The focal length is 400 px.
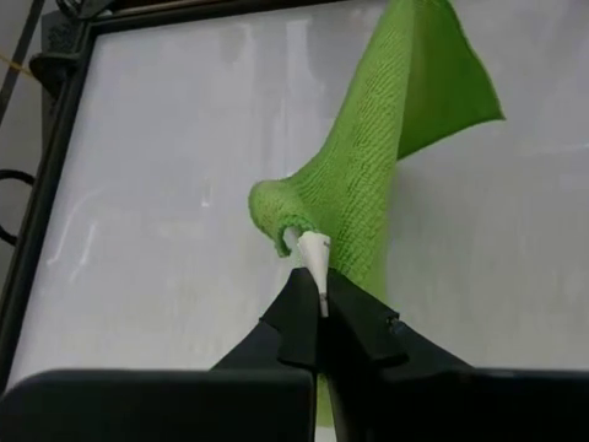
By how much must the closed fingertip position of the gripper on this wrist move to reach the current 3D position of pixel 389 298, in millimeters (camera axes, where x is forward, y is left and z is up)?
(273, -84, -54)

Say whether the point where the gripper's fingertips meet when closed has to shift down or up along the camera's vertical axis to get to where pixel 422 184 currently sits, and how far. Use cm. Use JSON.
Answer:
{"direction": "up", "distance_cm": 5.9}

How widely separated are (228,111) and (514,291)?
0.397m

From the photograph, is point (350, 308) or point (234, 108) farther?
point (234, 108)

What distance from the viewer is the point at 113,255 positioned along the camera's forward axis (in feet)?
1.559

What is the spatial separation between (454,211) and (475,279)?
0.234 feet

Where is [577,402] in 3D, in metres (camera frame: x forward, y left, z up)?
(0.036, -0.025, -0.016)

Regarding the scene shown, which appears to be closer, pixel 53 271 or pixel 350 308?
pixel 350 308

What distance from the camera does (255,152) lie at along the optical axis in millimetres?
501

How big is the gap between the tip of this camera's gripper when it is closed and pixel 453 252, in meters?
0.319

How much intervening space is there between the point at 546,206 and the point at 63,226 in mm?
560

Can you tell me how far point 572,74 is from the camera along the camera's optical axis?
0.462 meters

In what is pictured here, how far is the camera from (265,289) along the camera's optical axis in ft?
1.404

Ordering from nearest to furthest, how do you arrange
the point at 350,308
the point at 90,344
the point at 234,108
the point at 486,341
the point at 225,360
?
the point at 225,360
the point at 350,308
the point at 486,341
the point at 90,344
the point at 234,108

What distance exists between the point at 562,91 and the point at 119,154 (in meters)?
0.549

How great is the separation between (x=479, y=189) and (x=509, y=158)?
50mm

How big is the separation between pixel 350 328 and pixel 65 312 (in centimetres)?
48.1

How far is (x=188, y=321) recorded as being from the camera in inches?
16.85

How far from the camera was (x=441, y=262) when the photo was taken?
39.0cm

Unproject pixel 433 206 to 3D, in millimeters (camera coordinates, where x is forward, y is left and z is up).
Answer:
(414, -143, 14)

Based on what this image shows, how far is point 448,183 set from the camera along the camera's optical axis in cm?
42.2

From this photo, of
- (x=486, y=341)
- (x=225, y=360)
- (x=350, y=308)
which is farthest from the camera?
(x=486, y=341)

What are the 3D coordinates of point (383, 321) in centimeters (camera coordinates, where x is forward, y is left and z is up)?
(7.4, -1.6, -1.9)

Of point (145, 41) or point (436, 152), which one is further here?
point (145, 41)

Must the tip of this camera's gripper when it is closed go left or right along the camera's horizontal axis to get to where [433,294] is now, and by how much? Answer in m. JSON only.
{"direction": "right", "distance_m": 0.125}

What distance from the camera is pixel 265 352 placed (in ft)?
0.203

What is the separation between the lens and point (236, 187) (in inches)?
19.13
